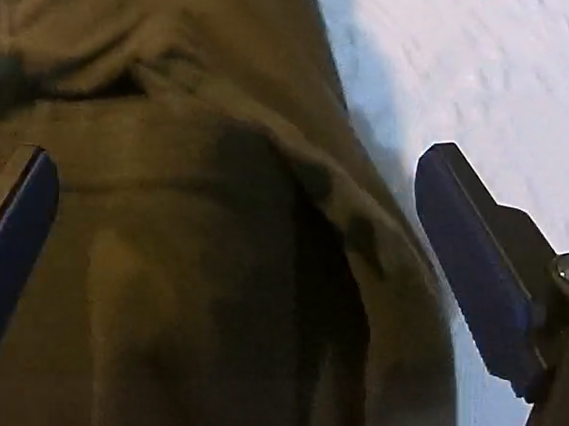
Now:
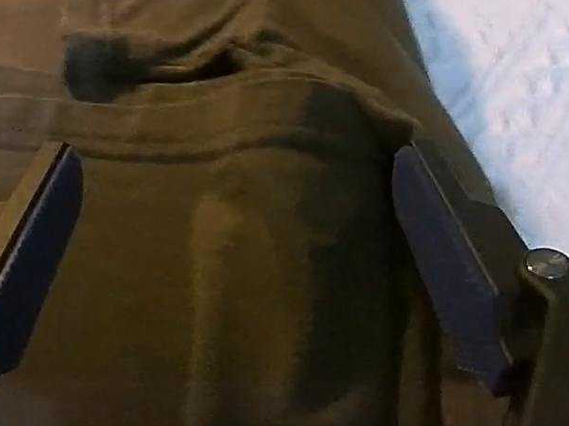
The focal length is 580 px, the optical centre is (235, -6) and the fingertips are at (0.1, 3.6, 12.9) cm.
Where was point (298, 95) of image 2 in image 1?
[200, 131]
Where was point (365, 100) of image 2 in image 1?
[277, 138]
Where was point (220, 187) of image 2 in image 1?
[117, 223]
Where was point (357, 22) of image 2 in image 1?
[271, 43]
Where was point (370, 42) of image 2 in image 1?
[284, 66]
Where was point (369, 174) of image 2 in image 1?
[278, 220]
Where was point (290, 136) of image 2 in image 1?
[193, 179]
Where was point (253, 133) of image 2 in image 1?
[154, 172]
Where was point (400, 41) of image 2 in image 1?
[317, 65]
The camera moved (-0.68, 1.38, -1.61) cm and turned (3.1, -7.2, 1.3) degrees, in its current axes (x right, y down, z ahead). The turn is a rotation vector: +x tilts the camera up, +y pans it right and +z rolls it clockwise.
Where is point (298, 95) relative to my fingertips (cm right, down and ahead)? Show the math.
Same point in image 1: (200, 131)
Lens distortion: small
Without the rotation = (200, 131) rotated by (-3.1, 7.2, -1.3) degrees = (277, 165)
Shift in y = 165 − 95 = 70 px
Pixels from centre = 165 − (-6) = 171 px
Depth = (focal length × move down − pixels from centre × move ahead) ÷ shift = (580 × 1.38 − 171 × (-1.61)) ÷ 70 = (800.4 − (-275.31)) ÷ 70 = 1075.71 ÷ 70 = 15.4 cm
Right of the camera = (x − centre x) × depth ÷ focal length = (298 − 235) × 15.4 ÷ 580 = 1.7 cm
Down from the camera = (y − centre y) × depth ÷ focal length = (95 − (-6)) × 15.4 ÷ 580 = 2.7 cm
From the fingertips = (right, down, depth) − fingertips = (1.7, 2.7, 15.4) − (0.1, 3.6, 12.9) = (1.6, -0.9, 2.5) cm
Between the fingers? no
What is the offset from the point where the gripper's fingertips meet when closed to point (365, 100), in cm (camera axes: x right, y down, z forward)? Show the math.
Same point in image 1: (277, 138)
Lens distortion: small
Without the rotation = (277, 138) rotated by (-3.1, 7.2, -1.3) degrees = (356, 173)
Shift in y = 173 − 100 = 73 px
Pixels from centre = 173 − (-6) = 179 px
Depth = (focal length × move down − pixels from centre × move ahead) ÷ shift = (580 × 1.38 − 179 × (-1.61)) ÷ 73 = (800.4 − (-288.19)) ÷ 73 = 1088.59 ÷ 73 = 14.9 cm
Right of the camera = (x − centre x) × depth ÷ focal length = (365 − 235) × 14.9 ÷ 580 = 3.3 cm
Down from the camera = (y − centre y) × depth ÷ focal length = (100 − (-6)) × 14.9 ÷ 580 = 2.7 cm
From the fingertips = (right, down, depth) − fingertips = (3.3, 2.7, 14.9) − (0.1, 3.6, 12.9) = (3.2, -0.9, 2.0) cm
Between the fingers? no
